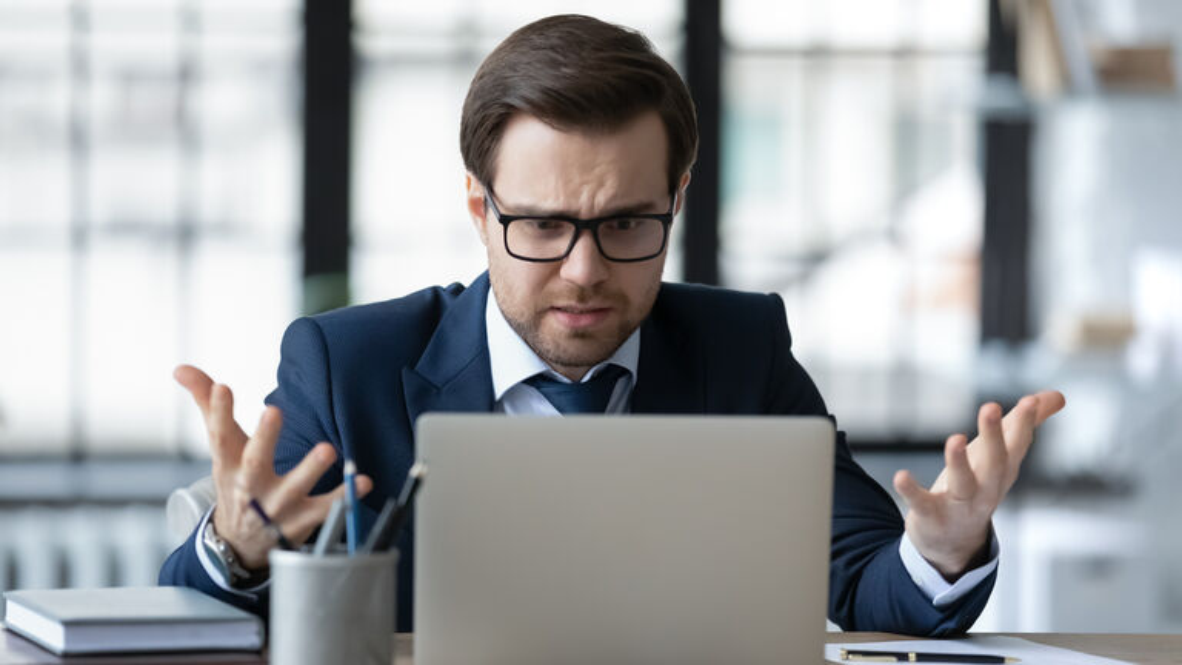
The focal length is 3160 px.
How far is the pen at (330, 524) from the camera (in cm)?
204.3
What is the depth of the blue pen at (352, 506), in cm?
207.5
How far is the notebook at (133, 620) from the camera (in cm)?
212.2
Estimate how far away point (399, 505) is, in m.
2.040
